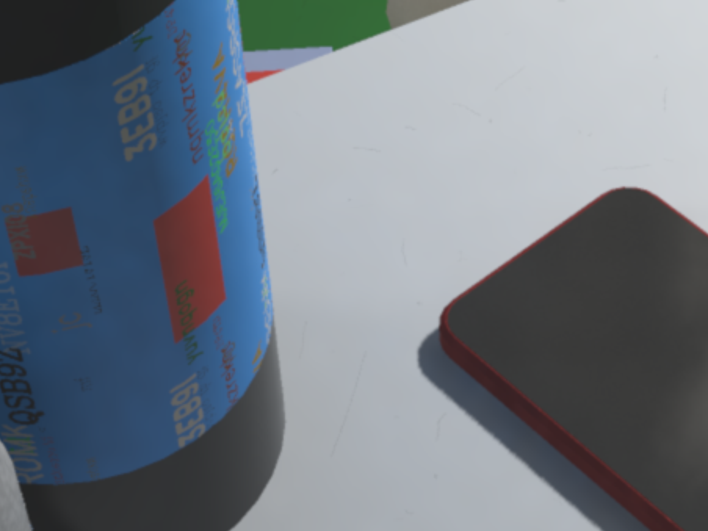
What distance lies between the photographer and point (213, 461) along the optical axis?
0.465 metres

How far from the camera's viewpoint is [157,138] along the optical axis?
38.8 cm

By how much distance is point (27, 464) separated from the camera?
1.455ft

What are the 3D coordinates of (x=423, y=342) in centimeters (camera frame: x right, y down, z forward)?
(1.7, 1.8, 51.9)

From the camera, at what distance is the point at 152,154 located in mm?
390

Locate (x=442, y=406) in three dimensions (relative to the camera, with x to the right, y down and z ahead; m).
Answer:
(0.021, 0.033, 0.507)

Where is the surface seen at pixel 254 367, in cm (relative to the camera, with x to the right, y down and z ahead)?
(-2.1, 2.2, 46.3)

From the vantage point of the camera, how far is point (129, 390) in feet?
1.413

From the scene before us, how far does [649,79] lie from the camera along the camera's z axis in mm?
573

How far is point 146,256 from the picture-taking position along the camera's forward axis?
40.6cm

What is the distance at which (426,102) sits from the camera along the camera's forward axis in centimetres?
57.1

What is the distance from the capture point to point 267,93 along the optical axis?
0.576 meters
